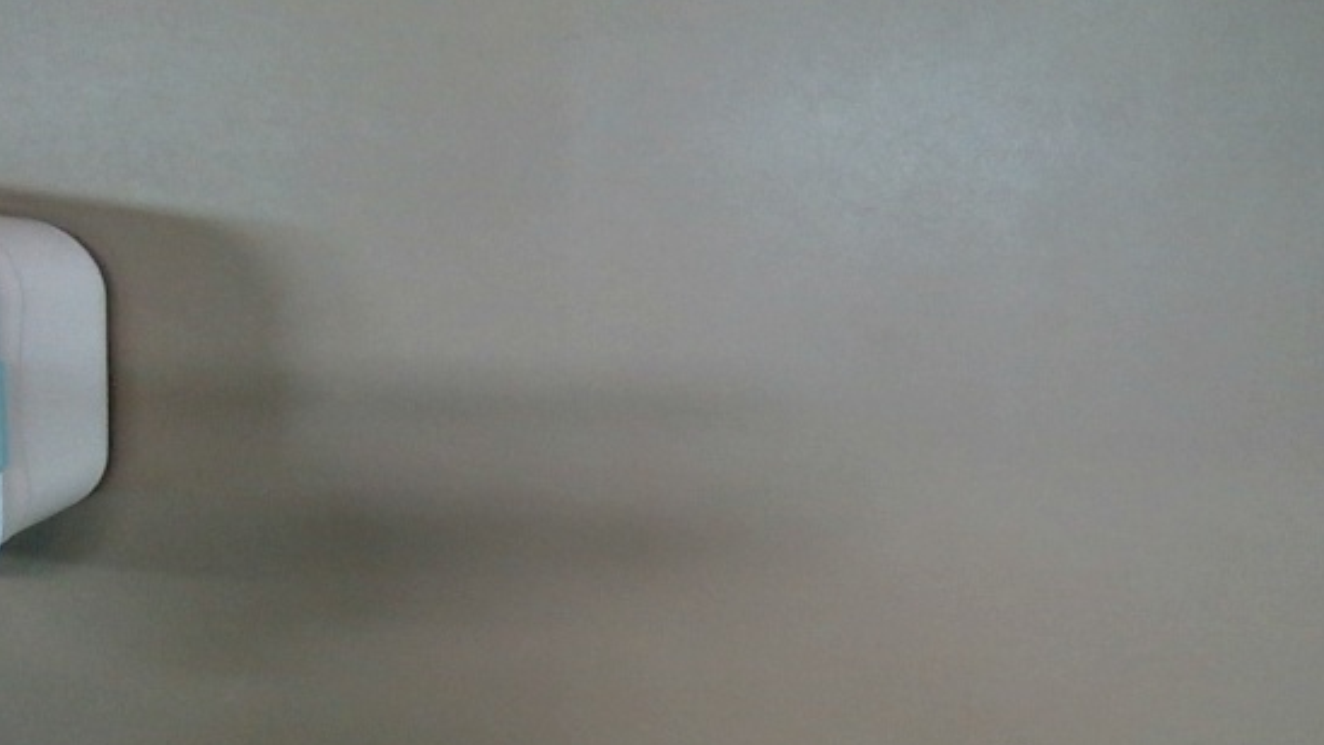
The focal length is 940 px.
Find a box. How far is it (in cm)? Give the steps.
Pixel: (42, 384)
Edge pixels: (51, 225), (51, 514)
Size in pixels = 514 − 225 = 289 px
Physical size ≈ 18.0 cm
Depth = focal length × physical size ÷ size in pixels = 940 × 18.0 ÷ 289 = 58.5 cm
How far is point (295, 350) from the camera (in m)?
0.636
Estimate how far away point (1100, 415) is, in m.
0.648
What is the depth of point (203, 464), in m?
0.652
